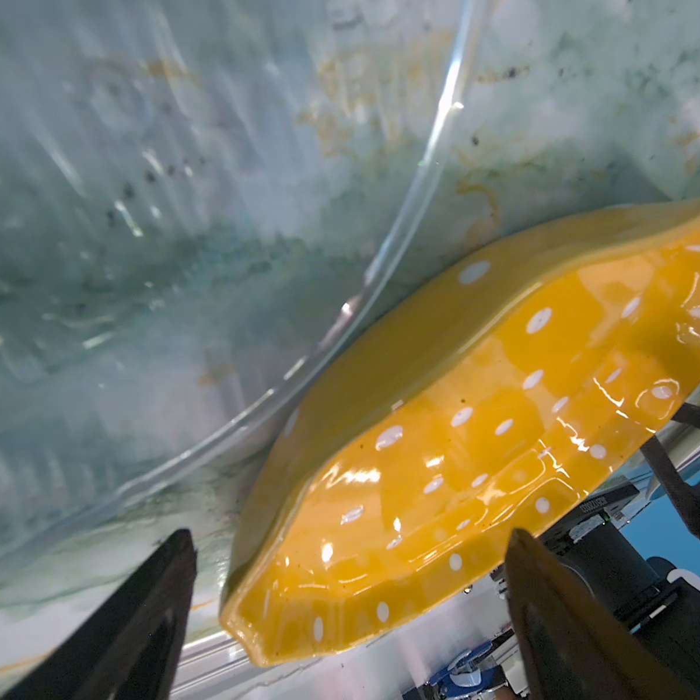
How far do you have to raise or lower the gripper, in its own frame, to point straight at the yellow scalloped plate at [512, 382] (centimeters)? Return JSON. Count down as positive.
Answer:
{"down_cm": -2.1}
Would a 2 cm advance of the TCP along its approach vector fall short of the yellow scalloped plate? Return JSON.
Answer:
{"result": true}
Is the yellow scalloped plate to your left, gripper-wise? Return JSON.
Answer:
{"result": false}
